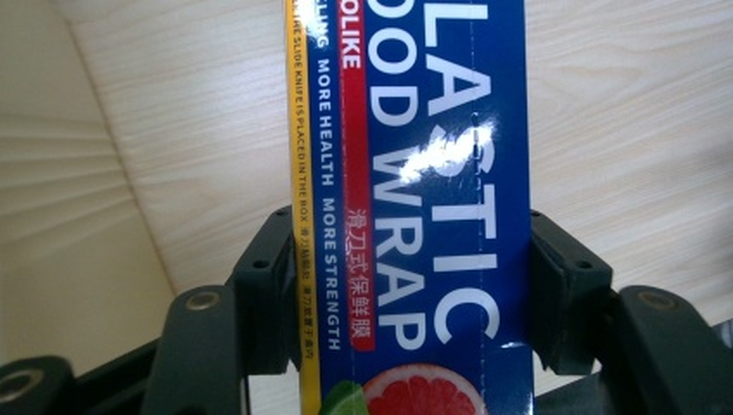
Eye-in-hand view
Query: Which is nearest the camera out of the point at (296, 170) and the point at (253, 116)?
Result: The point at (296, 170)
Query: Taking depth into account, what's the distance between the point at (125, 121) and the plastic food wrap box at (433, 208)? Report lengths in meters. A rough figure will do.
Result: Around 0.22 meters
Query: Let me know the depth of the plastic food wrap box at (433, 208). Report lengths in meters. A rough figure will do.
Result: Around 0.08 meters
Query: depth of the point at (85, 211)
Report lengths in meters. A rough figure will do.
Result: Around 0.18 meters
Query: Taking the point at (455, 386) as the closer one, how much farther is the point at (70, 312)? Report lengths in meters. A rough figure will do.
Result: Around 0.07 meters
